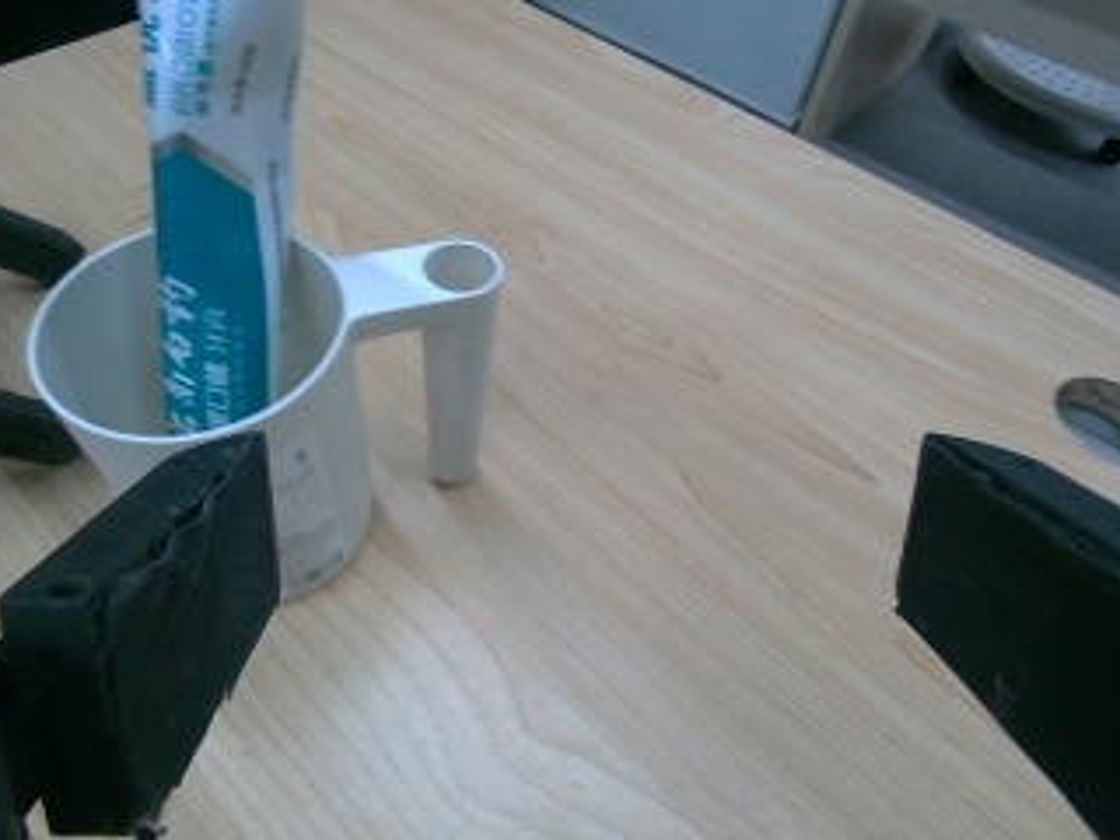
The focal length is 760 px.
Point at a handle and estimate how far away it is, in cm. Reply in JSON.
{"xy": [425, 288], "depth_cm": 19.7}
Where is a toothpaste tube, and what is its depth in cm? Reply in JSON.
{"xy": [222, 43], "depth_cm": 15.9}
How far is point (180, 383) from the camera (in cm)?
19.6
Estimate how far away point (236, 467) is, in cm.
8.4
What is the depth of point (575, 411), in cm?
30.1
